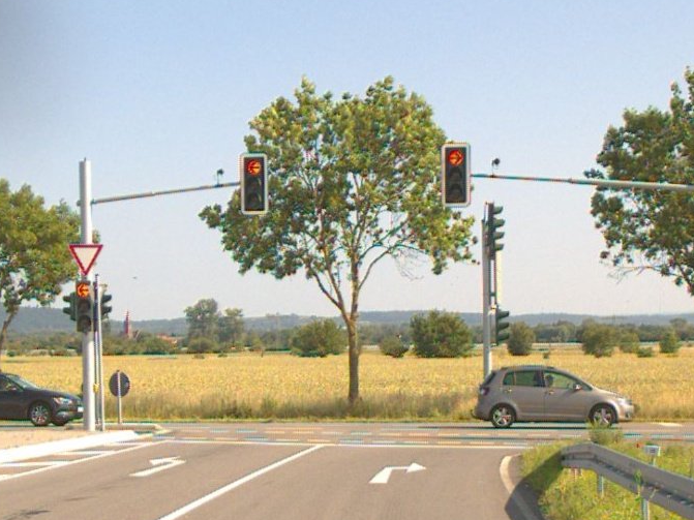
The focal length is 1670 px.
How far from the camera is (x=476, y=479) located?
24852mm

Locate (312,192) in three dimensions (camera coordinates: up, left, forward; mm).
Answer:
(2412, 1283, 63030)

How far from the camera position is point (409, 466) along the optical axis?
27.3m

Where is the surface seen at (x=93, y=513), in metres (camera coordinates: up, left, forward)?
(-2.62, 2.76, 17.96)

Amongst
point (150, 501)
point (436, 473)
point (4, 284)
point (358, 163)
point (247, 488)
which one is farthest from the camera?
point (4, 284)

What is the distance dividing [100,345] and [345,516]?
18569mm

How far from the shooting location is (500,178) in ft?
122

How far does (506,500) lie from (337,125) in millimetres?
41232

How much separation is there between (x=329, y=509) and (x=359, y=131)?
44.8 metres

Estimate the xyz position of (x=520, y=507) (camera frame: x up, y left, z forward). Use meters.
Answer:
(-2.82, -2.08, 19.98)

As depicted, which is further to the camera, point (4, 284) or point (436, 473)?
point (4, 284)

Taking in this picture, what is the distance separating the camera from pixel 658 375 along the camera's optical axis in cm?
7862

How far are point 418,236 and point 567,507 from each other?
46602 mm

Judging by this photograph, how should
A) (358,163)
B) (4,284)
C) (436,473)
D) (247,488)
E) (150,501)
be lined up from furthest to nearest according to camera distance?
(4,284) > (358,163) > (436,473) > (247,488) > (150,501)

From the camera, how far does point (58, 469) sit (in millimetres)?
25639

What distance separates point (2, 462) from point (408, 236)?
39.0m

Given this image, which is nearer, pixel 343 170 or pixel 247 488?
pixel 247 488

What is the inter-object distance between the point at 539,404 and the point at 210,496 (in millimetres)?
24155

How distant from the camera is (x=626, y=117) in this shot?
62973 millimetres

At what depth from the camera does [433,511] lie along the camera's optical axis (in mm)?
19053

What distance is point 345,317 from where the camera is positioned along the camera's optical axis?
63921 mm

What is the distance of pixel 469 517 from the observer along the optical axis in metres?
18.3
